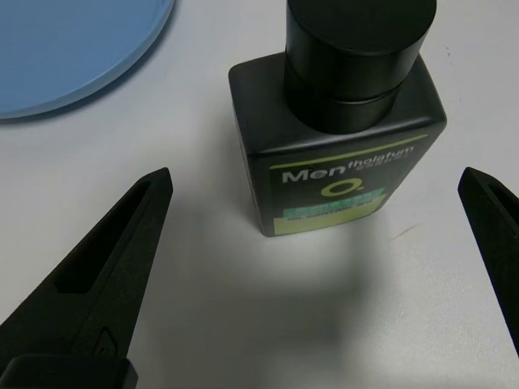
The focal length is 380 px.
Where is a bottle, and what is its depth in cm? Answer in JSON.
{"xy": [341, 116], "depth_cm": 9.7}
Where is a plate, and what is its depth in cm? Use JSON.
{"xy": [18, 48], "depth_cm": 24.1}
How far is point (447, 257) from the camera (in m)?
0.196
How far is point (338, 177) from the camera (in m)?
0.128
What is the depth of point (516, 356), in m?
0.178
